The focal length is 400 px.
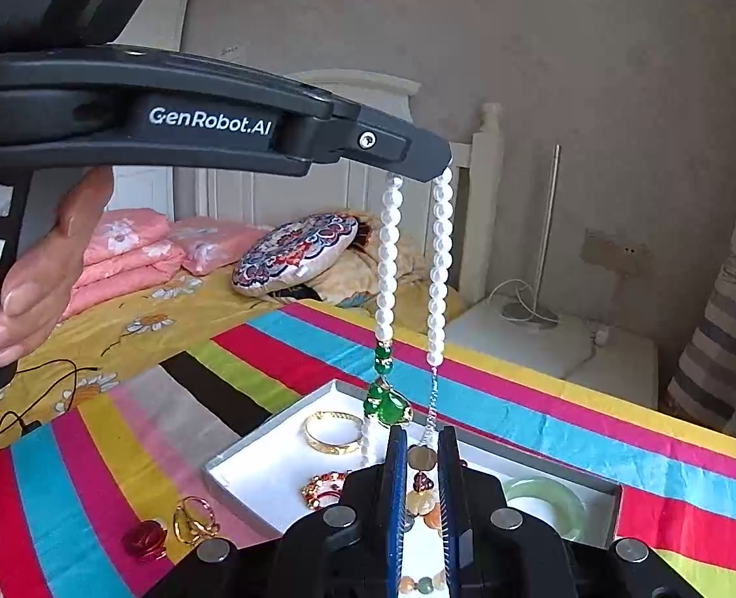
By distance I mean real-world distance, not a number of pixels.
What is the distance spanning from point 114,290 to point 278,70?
3.531 feet

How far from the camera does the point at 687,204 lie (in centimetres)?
76.1

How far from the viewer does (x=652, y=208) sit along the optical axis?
2.715ft

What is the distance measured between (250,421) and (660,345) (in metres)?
1.041

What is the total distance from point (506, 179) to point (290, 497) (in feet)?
3.354

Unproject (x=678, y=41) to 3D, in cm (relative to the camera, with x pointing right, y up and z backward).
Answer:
(75.4, 70.9, -64.5)

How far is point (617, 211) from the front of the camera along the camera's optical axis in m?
0.890

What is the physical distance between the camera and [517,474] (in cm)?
30.1

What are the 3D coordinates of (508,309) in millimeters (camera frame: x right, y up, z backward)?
(371, -24, -1023)

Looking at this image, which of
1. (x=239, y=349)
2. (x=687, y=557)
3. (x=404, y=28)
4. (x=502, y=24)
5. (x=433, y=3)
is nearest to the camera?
(x=687, y=557)

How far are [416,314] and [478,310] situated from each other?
17.1 centimetres

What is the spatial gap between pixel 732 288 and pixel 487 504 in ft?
2.614

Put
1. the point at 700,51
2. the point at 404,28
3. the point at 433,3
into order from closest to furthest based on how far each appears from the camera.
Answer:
the point at 700,51 → the point at 433,3 → the point at 404,28

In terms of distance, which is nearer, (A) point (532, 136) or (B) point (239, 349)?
(B) point (239, 349)

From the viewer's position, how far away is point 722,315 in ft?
1.788

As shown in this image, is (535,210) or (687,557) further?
(535,210)

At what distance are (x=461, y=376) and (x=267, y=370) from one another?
0.235 metres

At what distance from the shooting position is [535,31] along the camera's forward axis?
0.881 metres

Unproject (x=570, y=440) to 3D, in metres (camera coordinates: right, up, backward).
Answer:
(0.202, -0.140, -0.350)

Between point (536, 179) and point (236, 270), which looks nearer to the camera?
point (536, 179)

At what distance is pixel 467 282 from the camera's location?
45.89 inches

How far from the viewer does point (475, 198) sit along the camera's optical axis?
3.547 feet

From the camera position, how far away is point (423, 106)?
3.778 ft
